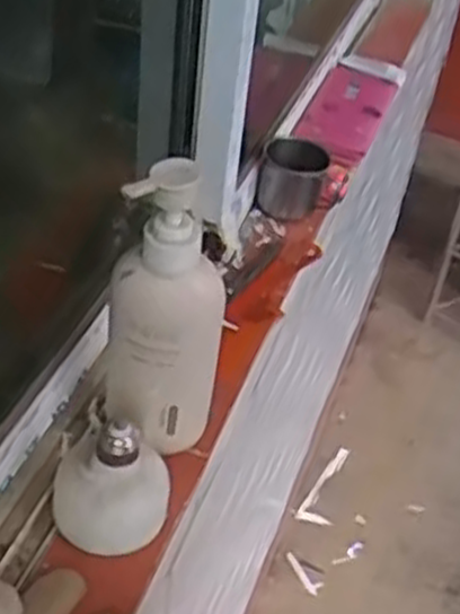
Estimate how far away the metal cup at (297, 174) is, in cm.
93.1
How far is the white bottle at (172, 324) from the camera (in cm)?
59.4
